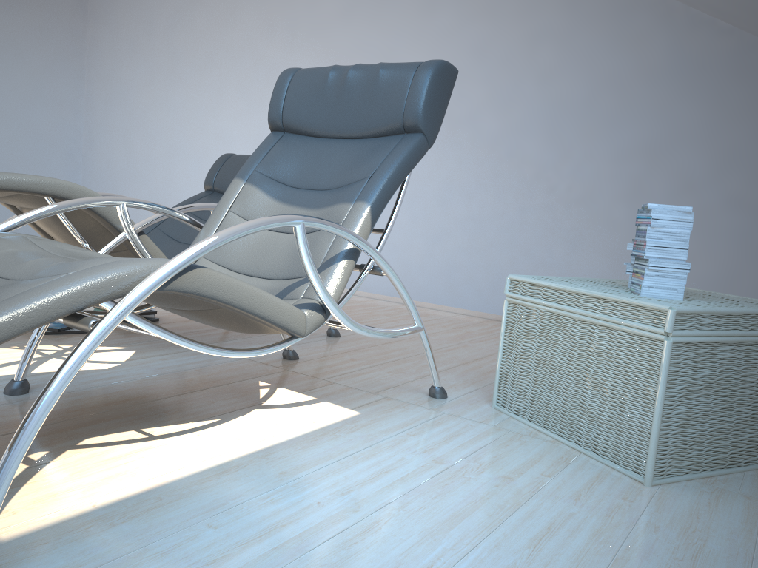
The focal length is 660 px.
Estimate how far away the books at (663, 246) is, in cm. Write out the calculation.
Edges: (659, 204), (659, 299)
Real size ≈ 30.6 cm
Size in pixels = 299 − 204 = 95 px
Distance from the camera = focal length × real size / size in pixels = 660 × 30.6 / 95 = 212.6 cm
